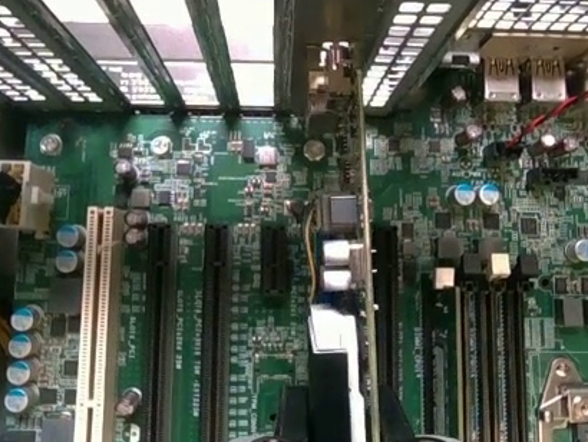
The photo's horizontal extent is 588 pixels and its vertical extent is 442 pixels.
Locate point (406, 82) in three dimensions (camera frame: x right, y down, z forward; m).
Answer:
(0.036, -0.045, 0.180)

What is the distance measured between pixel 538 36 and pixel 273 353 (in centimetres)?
14.5

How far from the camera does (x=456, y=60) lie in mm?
197

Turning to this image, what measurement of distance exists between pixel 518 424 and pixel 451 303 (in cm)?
5.0

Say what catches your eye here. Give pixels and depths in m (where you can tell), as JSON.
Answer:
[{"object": "gpu", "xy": [336, 273]}, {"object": "large green motherboard", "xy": [197, 164], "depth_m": 0.214}]

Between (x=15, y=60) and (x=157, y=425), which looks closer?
(x=15, y=60)

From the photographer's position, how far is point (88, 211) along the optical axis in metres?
0.198

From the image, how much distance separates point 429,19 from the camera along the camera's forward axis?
13.2 cm

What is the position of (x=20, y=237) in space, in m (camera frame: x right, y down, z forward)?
(-0.101, 0.006, 0.209)

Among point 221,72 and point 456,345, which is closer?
point 221,72

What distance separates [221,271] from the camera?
21.0 cm

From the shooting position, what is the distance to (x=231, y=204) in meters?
0.213

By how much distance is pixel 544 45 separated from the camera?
0.194 metres

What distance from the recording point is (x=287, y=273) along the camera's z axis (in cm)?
21.1

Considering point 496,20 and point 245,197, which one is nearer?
point 496,20

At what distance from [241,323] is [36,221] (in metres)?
0.081

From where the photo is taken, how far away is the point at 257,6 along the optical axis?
0.133 meters

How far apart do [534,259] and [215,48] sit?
131 mm
